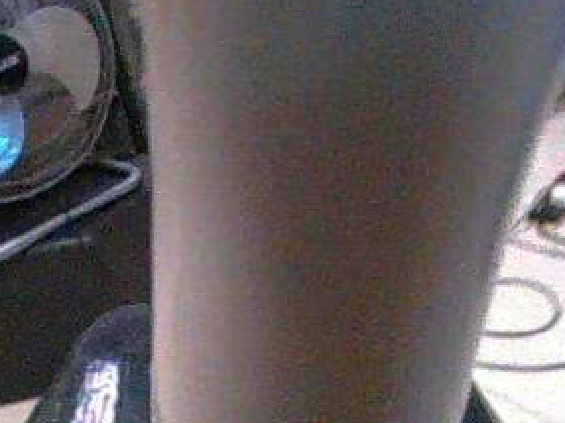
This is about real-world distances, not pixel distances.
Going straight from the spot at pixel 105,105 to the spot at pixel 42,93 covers 0.1 m.
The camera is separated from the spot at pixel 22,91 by 1.2 m.
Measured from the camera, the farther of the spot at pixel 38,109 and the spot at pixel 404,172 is the spot at pixel 38,109.
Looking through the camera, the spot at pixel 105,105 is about 1.3 m away.
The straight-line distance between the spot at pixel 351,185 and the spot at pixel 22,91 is 1.2 m.
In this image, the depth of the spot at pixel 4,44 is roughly 1.2 m.
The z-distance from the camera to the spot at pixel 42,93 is 1.2 m.
